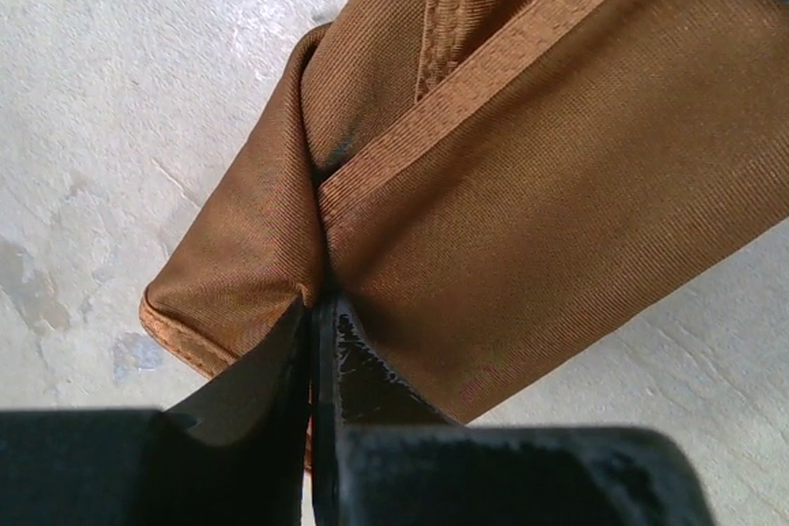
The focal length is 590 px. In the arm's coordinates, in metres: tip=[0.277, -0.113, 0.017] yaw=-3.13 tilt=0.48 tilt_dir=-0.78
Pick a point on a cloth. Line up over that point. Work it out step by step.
Cloth: at (563, 111)
Going straight down, the gripper lands at: (334, 285)
Offset right in the image: about 0.049 m
Offset up in the image: about 0.058 m
Image right, in the arm's axes = (cos(yaw), sin(yaw)) = (cos(-3.13), sin(-3.13)) = (-1.000, -0.012)
Image up, in the arm's axes = (-sin(yaw), cos(yaw)) = (0.012, -1.000)
Move = offset right * image right + offset up * image up = 0.049 * (-1.000, -0.012) + 0.058 * (0.012, -1.000) = (-0.048, -0.059) m
New position = tip + move = (0.277, -0.113) + (-0.048, -0.059) = (0.229, -0.172) m
Distance to move = sqrt((-0.048)^2 + (-0.059)^2) = 0.076 m
Already lined up (within 0.02 m)? 0.076 >= 0.02, so no
